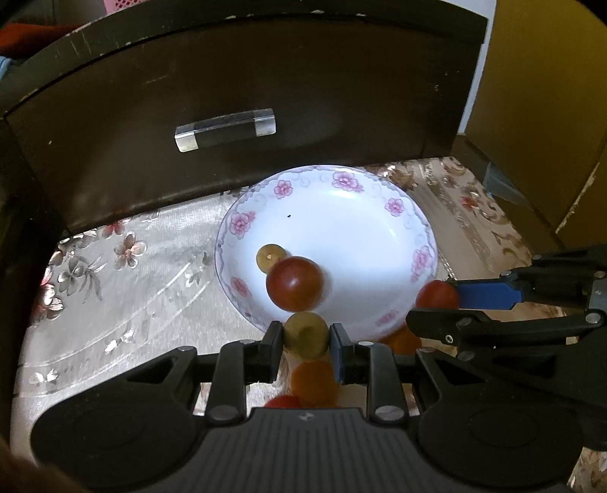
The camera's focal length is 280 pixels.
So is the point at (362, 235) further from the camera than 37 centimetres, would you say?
Nope.
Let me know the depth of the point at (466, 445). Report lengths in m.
It's roughly 0.044 metres from the lens.
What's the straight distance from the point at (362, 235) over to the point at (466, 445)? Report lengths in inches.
Just about 8.8 inches.
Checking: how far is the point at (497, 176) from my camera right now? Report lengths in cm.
Approximately 67.4 centimetres.
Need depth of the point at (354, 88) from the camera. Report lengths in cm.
It's about 23.0 centimetres away.
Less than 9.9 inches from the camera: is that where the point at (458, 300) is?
Yep.
